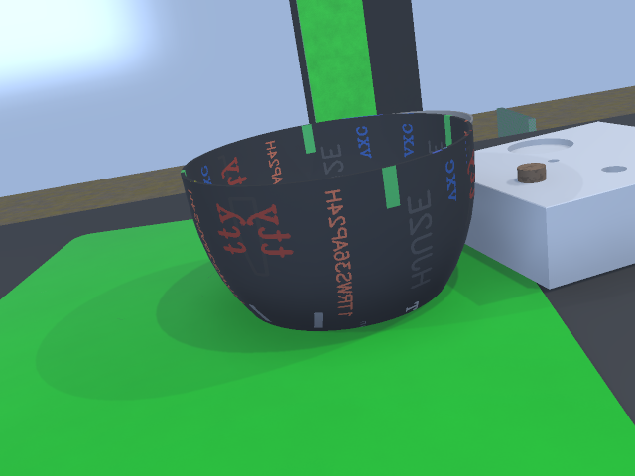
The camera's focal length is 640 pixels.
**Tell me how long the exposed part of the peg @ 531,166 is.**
Roughly 0.9 centimeters.

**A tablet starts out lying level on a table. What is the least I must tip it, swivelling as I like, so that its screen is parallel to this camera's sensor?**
Roughly 71°.

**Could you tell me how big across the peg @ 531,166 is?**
Roughly 1.8 centimeters.

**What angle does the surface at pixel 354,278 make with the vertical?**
Roughly 17°.

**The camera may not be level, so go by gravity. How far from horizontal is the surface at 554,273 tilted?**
Roughly 90°.

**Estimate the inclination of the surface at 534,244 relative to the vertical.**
Roughly 0°.

